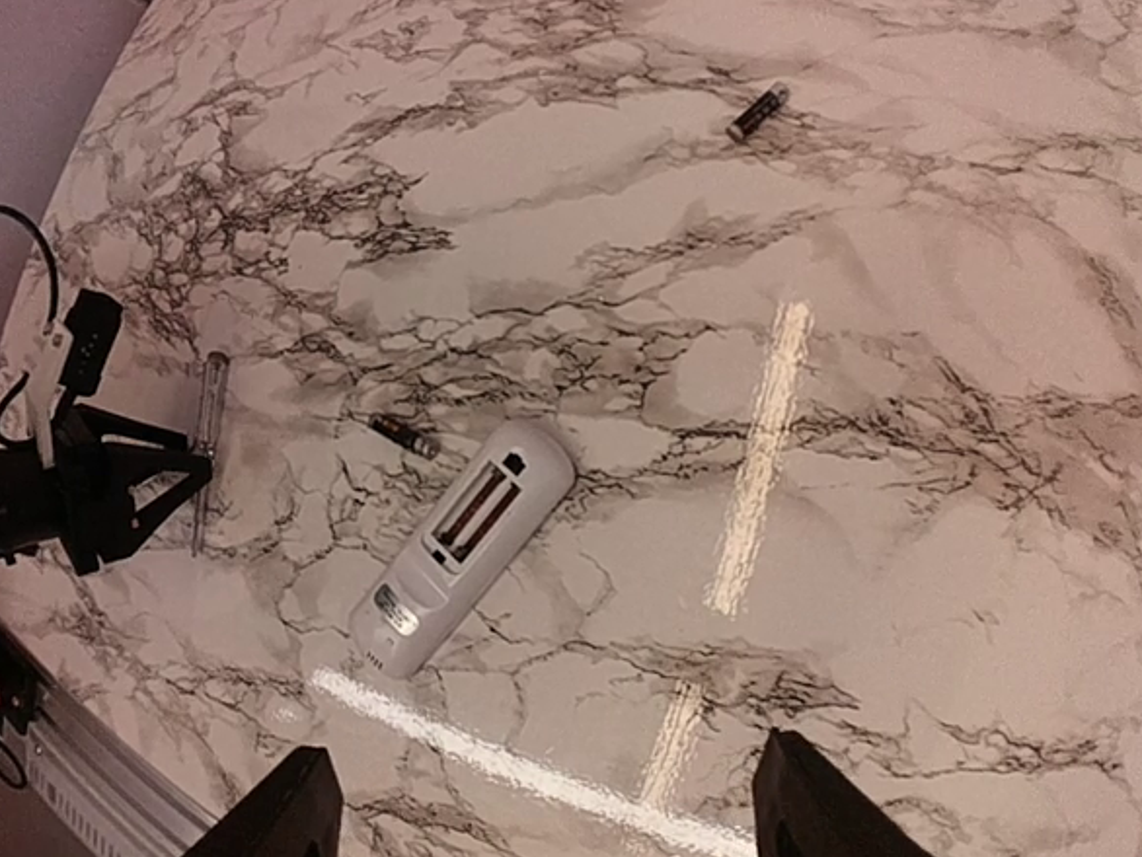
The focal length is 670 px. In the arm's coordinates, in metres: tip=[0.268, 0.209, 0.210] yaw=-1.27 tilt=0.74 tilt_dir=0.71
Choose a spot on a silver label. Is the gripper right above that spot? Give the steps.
Silver label: at (402, 620)
Going straight down, the gripper lands at: (696, 643)
Gap right in the image: about -0.134 m
Gap up in the image: about 0.010 m
Image right, in the arm's axes = (cos(yaw), sin(yaw)) = (cos(-1.27), sin(-1.27)) = (0.296, -0.955)
Image up, in the arm's axes = (-sin(yaw), cos(yaw)) = (0.955, 0.296)
Move = gap right * image right + gap up * image up = -0.134 * (0.296, -0.955) + 0.010 * (0.955, 0.296) = (-0.030, 0.131) m
Target = tip + move = (0.268, 0.209) + (-0.030, 0.131) = (0.238, 0.340) m
Length of the move = sqrt((-0.030)^2 + 0.131^2) = 0.134 m
Lined up (within 0.02 m)? 0.134 >= 0.02, so no
